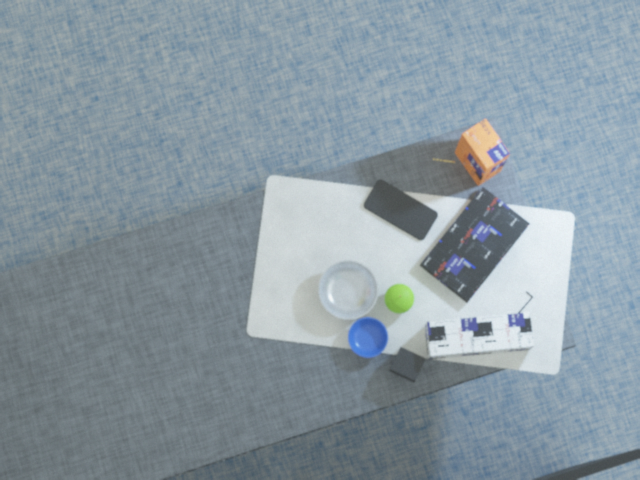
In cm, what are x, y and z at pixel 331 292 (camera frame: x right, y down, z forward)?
(2.5, 11.3, 353.2)

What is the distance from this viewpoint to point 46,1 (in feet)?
14.053

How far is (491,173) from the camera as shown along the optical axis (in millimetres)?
3525

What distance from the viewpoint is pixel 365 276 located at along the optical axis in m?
3.529

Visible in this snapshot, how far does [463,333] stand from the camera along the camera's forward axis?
135.89 inches

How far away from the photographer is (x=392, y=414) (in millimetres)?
4098

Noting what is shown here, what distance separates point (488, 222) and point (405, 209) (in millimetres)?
182

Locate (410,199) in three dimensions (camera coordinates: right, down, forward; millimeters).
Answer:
(197, -88, 3566)

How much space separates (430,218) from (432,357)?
1.008 feet

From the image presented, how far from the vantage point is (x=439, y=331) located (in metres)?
3.452

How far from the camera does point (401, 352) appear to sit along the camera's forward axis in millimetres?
3470

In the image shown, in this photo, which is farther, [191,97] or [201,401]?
[191,97]

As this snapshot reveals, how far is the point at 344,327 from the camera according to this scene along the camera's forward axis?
138.70 inches

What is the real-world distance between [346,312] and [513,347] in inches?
14.33

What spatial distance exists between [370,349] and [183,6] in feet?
4.056

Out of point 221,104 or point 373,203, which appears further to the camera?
point 221,104
